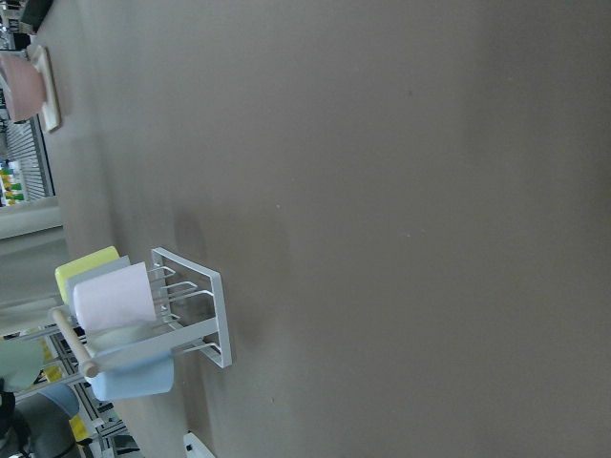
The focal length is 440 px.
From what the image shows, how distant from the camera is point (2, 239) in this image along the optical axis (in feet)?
6.312

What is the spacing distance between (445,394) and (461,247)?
0.109 m

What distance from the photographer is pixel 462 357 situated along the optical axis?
28.9 cm

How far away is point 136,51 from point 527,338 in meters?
0.645

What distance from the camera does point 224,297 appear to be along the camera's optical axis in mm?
576

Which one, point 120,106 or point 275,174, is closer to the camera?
point 275,174

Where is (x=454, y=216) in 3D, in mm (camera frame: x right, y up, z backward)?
(91, 7, -272)

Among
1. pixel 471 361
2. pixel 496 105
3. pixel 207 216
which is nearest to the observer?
pixel 496 105

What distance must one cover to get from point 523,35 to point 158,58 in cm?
50.1

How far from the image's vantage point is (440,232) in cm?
28.4

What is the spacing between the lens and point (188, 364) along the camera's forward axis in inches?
29.82

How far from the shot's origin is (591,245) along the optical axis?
21.4 centimetres

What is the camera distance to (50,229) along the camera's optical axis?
2.009 m

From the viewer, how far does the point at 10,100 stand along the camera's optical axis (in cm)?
128.8

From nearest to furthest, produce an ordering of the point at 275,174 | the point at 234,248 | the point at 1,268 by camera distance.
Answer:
1. the point at 275,174
2. the point at 234,248
3. the point at 1,268

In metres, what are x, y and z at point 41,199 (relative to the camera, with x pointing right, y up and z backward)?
(-1.217, 0.127, -2.023)

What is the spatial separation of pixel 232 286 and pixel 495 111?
393mm

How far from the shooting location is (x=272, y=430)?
0.543 metres

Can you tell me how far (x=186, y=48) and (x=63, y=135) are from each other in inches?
36.38

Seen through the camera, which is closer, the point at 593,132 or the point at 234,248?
the point at 593,132

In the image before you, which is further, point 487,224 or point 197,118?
point 197,118

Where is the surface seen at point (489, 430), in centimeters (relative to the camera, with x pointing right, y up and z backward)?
(11.7, -13.1, -28.3)

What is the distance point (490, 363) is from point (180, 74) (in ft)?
1.552
